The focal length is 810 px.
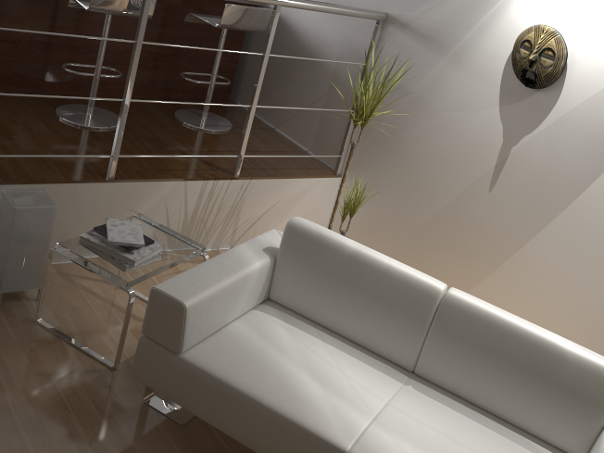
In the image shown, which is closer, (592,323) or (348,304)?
(348,304)

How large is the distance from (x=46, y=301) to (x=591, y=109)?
104 inches

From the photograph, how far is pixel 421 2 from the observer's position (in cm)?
443

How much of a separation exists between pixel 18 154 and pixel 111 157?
0.47m

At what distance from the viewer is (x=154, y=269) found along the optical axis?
3.52 metres

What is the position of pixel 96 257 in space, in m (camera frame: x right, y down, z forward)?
(-0.86, 0.13, 3.49)

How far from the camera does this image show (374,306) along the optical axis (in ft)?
10.9

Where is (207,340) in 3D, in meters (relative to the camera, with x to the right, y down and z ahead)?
(-0.36, 0.42, 3.17)

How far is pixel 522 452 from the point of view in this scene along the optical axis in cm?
301

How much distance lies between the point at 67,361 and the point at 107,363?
0.16 m

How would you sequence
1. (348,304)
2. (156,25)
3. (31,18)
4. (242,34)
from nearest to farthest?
(348,304) → (31,18) → (156,25) → (242,34)

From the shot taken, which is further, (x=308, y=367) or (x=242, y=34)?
(x=242, y=34)

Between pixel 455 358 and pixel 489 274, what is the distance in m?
1.09

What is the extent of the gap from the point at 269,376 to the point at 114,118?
2438 millimetres

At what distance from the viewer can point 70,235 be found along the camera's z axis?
13.6 ft

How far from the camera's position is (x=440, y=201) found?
443 cm

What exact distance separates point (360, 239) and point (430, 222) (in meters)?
0.58

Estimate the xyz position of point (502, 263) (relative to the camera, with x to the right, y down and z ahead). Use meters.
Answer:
(1.01, 0.18, 4.13)

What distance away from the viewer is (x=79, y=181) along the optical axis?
13.2 ft

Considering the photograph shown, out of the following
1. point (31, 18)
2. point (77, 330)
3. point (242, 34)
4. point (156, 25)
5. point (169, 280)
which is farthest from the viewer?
point (242, 34)

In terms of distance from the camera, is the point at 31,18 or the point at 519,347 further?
the point at 31,18

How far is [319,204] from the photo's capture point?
5.06 meters

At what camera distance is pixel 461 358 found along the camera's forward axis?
3199 millimetres
